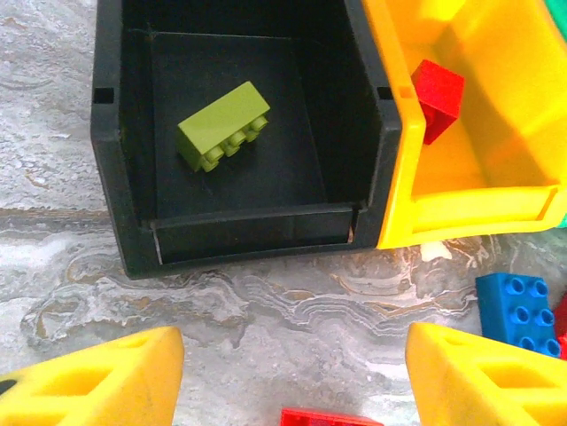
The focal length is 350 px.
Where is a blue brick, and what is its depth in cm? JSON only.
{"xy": [516, 317], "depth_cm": 19.2}
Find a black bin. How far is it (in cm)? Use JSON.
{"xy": [304, 190], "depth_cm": 21.3}
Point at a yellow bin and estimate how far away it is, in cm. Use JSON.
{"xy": [491, 177], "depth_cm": 24.0}
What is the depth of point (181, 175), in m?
0.200
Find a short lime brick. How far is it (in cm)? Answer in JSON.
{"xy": [213, 133], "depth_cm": 17.7}
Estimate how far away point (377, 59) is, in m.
0.157
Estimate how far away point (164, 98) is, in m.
0.215
